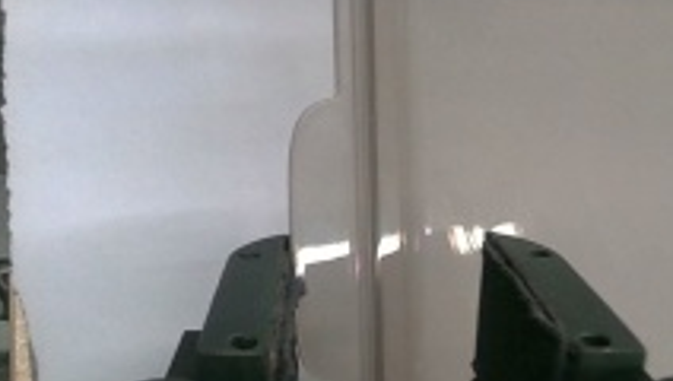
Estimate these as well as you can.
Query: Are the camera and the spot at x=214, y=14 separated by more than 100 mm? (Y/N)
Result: Y
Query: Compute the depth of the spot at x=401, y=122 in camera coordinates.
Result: 160 mm
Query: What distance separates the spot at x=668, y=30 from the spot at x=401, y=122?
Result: 88 mm
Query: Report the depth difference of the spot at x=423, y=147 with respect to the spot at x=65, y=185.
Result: 28 mm
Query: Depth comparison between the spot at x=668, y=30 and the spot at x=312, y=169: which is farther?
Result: The spot at x=668, y=30
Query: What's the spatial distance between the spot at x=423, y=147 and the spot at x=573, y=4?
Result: 65 mm
